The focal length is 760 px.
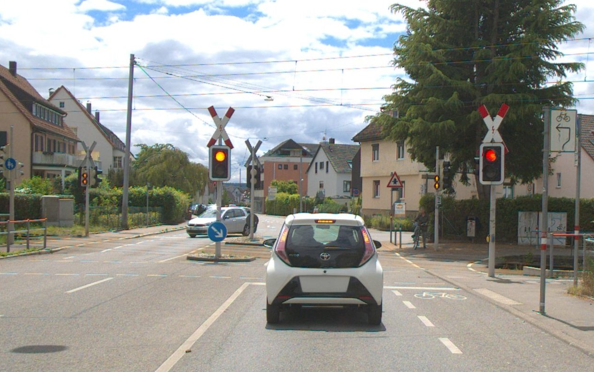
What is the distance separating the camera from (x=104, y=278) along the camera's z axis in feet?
55.8

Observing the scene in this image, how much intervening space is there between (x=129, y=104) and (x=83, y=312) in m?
36.0

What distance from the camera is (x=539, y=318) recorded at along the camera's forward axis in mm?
11092

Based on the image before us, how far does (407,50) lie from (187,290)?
2251 cm

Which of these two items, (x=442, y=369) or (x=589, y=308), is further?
(x=589, y=308)

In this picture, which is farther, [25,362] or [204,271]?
[204,271]

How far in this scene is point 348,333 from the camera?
955 cm

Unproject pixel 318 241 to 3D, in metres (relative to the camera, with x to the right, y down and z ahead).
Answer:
(0.30, 0.72, 10.39)

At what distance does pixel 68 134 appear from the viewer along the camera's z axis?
74094 mm

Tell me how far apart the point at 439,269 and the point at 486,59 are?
14768mm

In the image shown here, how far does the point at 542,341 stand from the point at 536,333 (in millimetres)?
746

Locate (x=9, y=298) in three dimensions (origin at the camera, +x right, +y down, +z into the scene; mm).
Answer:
(-4909, 1833, 13239)

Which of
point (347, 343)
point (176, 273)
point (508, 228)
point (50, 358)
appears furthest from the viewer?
point (508, 228)

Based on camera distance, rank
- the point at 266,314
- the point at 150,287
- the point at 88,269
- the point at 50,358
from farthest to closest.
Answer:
the point at 88,269 → the point at 150,287 → the point at 266,314 → the point at 50,358

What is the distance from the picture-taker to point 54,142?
6785cm

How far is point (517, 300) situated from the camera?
524 inches

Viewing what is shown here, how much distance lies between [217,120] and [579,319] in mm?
14273

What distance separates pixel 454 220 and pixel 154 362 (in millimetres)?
32529

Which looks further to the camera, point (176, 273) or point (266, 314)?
point (176, 273)

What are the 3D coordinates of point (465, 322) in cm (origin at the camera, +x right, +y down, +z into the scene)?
(241, 185, 1071)

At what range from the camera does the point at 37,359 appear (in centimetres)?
788

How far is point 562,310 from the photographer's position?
11791mm

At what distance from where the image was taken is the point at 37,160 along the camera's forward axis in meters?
61.0
